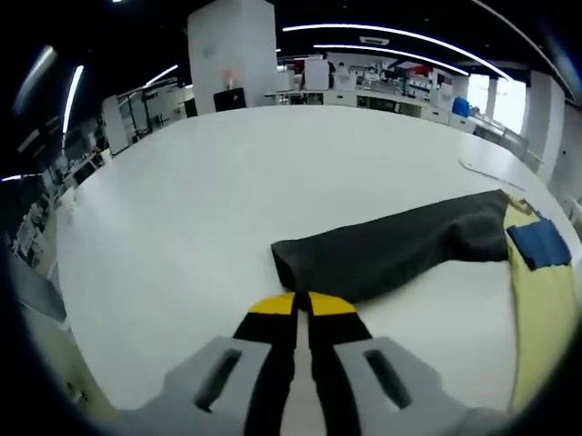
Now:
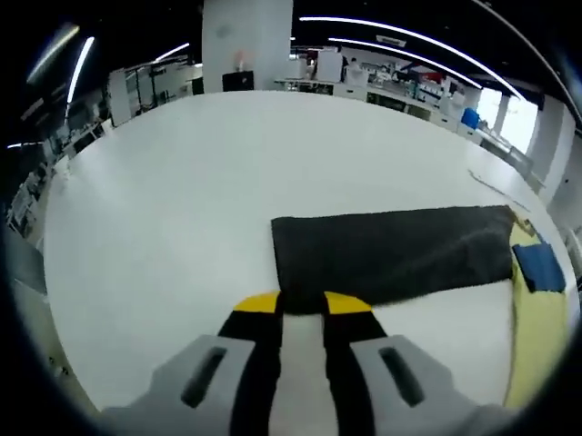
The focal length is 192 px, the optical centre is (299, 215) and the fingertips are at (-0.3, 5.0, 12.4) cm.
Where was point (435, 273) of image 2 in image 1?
[428, 265]
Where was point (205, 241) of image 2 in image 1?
[210, 260]
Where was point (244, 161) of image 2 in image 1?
[241, 181]
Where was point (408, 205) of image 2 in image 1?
[399, 205]
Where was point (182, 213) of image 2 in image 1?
[187, 235]
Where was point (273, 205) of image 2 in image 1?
[270, 221]
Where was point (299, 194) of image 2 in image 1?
[293, 209]
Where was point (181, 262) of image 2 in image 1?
[189, 279]
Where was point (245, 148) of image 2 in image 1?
[241, 169]
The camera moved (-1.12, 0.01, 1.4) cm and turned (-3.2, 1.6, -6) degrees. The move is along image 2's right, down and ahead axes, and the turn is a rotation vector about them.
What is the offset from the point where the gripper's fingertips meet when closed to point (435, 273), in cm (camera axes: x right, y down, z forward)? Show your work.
Same point in image 1: (428, 265)
Lens distortion: too large to triangulate
Depth by eye: about 13.6 cm
Right of the camera: about 12.3 cm
Down from the camera: about 5.3 cm
From the fingertips = (right, down, depth) - fingertips = (12.3, 5.3, 13.6) - (-0.3, 5.0, 12.4) = (12.6, 0.3, 1.2) cm
Between the fingers? no
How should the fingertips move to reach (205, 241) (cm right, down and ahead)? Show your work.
Same point in image 1: (210, 260)
Lens distortion: small
Without the rotation = (210, 260) rotated by (3.2, -1.6, 6) degrees = (201, 240)
Disparity in x = 201 - 205 = -4 px, too small to triangulate
Depth by eye: about 15.6 cm
Right of the camera: about -8.4 cm
Down from the camera: about 2.3 cm
From the fingertips = (right, down, depth) - fingertips = (-8.4, 2.3, 15.6) - (-0.3, 5.0, 12.4) = (-8.1, -2.7, 3.2) cm
Between the fingers? no
